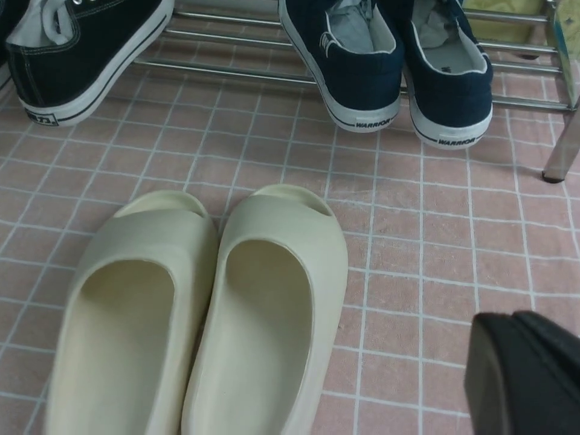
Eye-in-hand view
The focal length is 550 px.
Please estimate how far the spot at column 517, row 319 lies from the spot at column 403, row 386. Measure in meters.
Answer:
0.346
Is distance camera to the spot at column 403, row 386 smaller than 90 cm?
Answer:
yep
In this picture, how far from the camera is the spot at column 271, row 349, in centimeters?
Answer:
43.7
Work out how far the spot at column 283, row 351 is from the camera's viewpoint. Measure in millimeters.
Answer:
436
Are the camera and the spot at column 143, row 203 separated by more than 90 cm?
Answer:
nope
